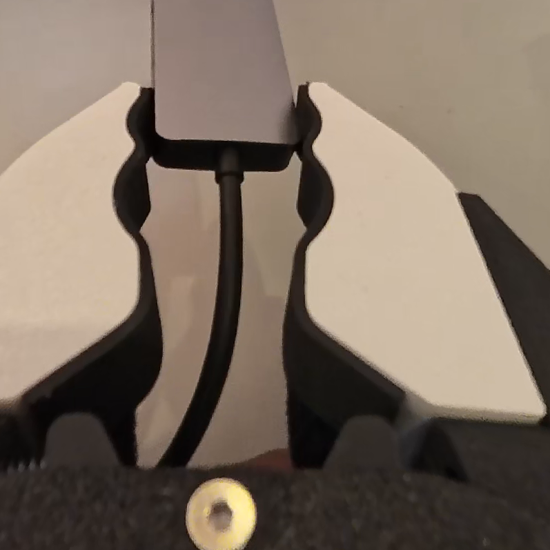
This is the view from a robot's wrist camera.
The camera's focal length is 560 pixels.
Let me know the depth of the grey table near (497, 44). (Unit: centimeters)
25.5
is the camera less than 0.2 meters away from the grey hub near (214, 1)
yep
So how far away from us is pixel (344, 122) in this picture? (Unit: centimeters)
10.8
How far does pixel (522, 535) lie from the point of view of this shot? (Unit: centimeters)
5.8
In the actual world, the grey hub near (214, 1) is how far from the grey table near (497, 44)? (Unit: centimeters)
18.0
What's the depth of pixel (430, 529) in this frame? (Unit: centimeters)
5.7
